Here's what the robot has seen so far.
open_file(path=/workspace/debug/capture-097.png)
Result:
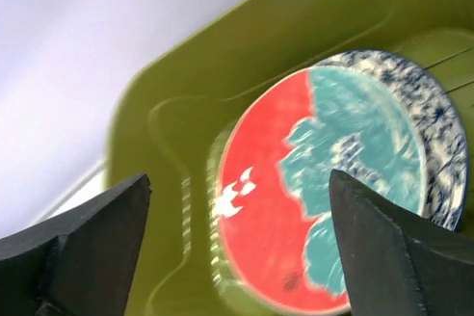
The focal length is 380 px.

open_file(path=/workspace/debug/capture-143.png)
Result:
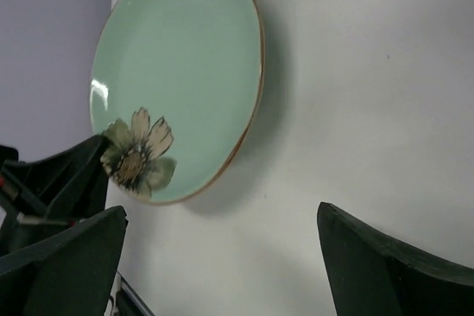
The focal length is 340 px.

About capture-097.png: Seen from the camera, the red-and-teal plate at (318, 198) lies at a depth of 33.4 cm.
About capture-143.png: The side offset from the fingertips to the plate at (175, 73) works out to 4.5 cm left.
